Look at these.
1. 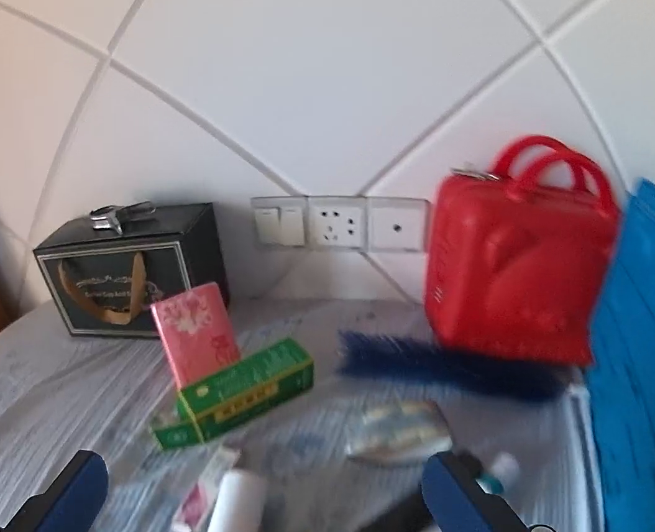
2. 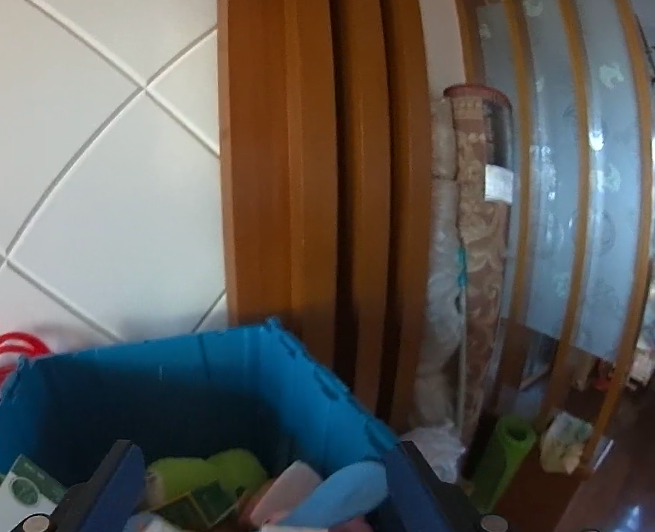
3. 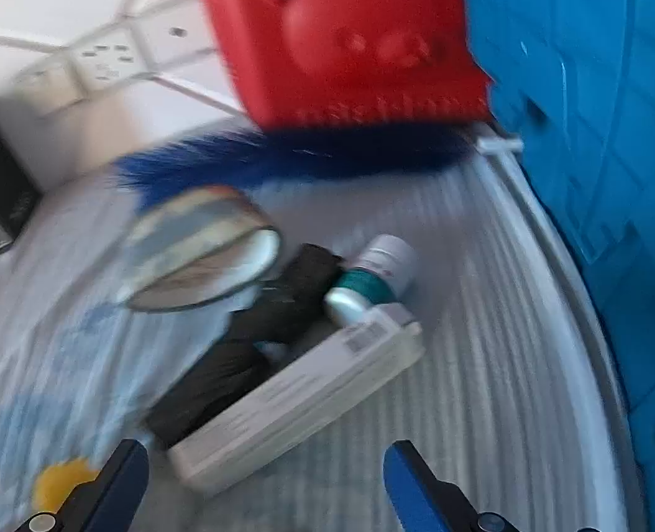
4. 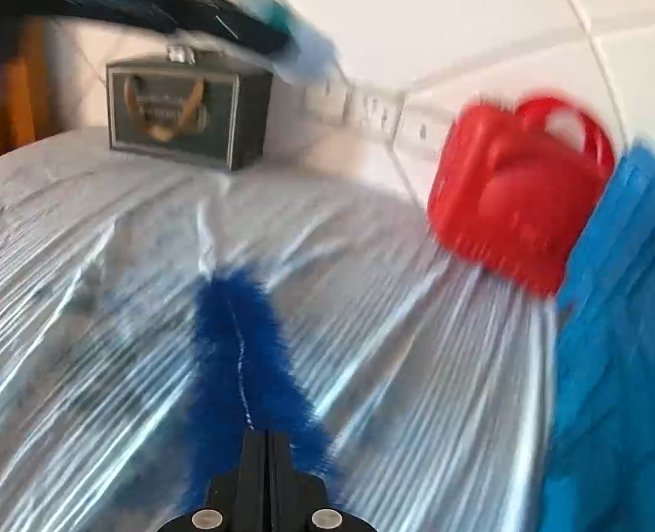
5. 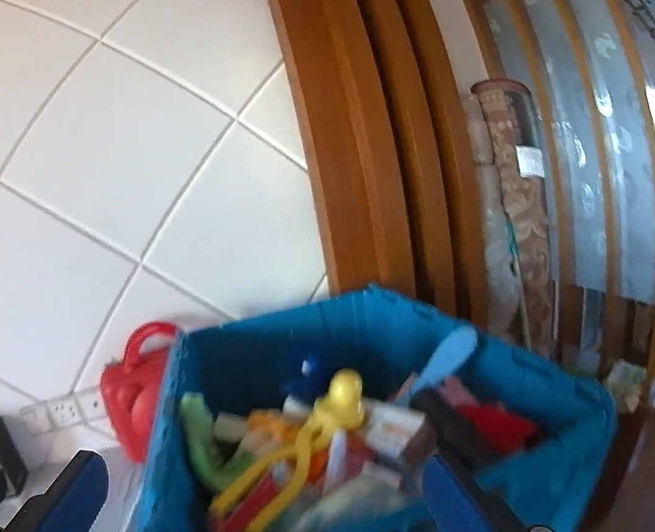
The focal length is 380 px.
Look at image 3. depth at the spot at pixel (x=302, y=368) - 16.6 centimetres
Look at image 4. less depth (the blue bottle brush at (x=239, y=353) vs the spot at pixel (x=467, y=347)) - the blue bottle brush at (x=239, y=353)
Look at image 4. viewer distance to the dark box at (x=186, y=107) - 53.2 centimetres
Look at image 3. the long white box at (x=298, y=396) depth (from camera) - 16.0 centimetres
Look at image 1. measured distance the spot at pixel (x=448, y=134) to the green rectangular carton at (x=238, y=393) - 40.7 centimetres
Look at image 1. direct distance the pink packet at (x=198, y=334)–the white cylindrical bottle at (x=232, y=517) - 22.3 centimetres
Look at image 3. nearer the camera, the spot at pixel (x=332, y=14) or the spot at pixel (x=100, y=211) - the spot at pixel (x=332, y=14)
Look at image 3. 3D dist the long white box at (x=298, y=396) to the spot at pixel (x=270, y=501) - 5.2 centimetres
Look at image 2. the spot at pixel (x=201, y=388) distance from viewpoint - 53.6 centimetres
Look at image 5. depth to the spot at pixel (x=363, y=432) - 34.1 centimetres
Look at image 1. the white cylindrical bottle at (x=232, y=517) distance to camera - 26.7 centimetres
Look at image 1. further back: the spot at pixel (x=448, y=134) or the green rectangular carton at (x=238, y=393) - the spot at pixel (x=448, y=134)
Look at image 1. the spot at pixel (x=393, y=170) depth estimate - 49.7 centimetres
